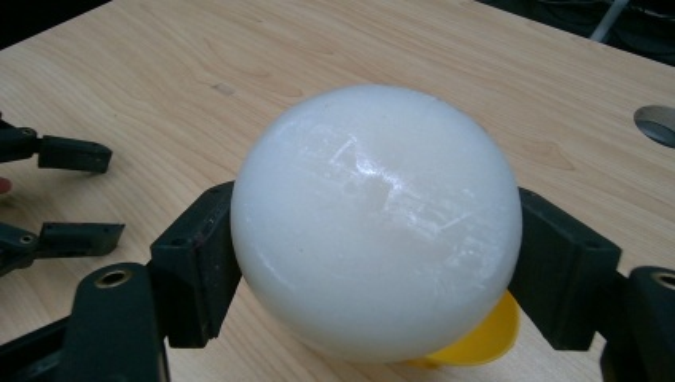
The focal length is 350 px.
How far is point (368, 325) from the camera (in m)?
0.06
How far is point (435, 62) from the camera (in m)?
0.32
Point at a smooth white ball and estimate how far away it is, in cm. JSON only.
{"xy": [374, 222], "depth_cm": 6.7}
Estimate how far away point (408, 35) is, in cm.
35.0
